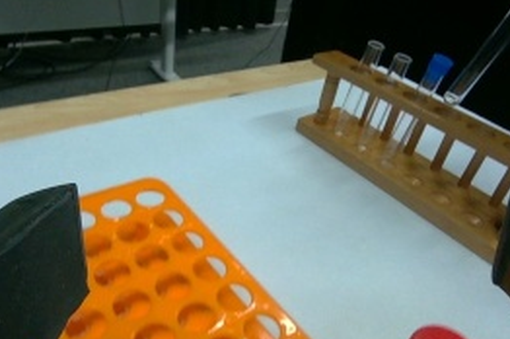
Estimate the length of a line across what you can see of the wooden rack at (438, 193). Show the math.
Physical size: about 8.9 cm
Edges: (407, 202), (455, 107)
Size in pixels = sqrt((455 - 407)^2 + (202 - 107)^2) = 106 px
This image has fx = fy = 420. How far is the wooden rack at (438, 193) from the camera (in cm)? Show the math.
Depth = focal length * physical size / size in pixels = 420 * 8.9 / 106 = 35.3 cm
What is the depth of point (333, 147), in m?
0.425
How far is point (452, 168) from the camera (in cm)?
43.9
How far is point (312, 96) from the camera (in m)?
0.535
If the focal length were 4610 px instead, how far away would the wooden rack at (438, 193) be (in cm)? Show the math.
Depth = focal length * physical size / size in pixels = 4610 * 8.9 / 106 = 387.1 cm
